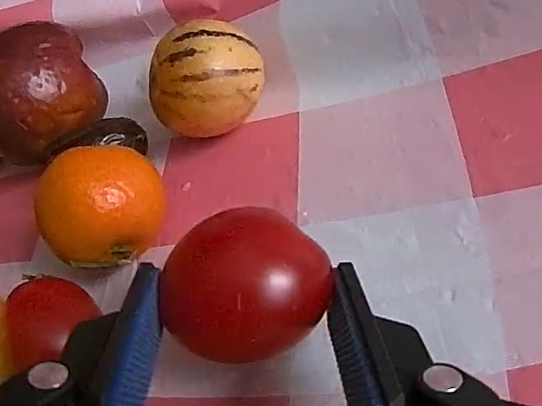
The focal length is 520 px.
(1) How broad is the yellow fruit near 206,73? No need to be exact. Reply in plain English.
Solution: In reality, the yellow fruit near 206,73 is 4 centimeters wide.
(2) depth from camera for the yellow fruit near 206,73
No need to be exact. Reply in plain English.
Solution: The distance between the lens and the yellow fruit near 206,73 is 18 centimeters.
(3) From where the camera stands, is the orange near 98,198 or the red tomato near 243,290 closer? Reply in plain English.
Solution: Between the orange near 98,198 and the red tomato near 243,290, the one that comes first in depth is the red tomato.
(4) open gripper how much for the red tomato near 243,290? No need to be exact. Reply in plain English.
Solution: Measured across, the red tomato near 243,290 comes to 4 centimeters.
